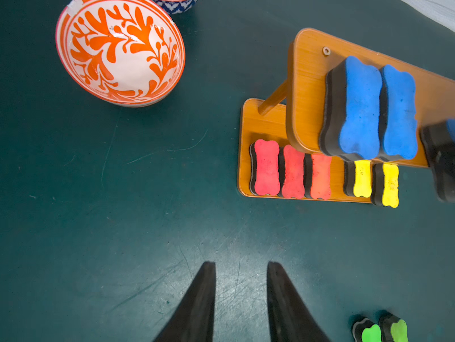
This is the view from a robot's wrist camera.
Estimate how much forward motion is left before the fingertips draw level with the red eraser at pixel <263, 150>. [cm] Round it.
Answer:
18 centimeters
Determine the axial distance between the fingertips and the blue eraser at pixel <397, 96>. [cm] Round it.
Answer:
10 centimeters
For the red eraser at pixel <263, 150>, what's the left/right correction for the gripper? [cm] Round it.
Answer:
right 3 centimeters
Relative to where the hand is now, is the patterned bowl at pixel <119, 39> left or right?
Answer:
left
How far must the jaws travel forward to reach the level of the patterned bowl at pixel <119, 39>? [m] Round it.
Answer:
0.20 meters
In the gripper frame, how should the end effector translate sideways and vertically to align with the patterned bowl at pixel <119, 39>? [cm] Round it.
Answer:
left 14 centimeters; up 11 centimeters
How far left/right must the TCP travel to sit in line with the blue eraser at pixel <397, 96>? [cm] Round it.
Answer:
right 12 centimeters
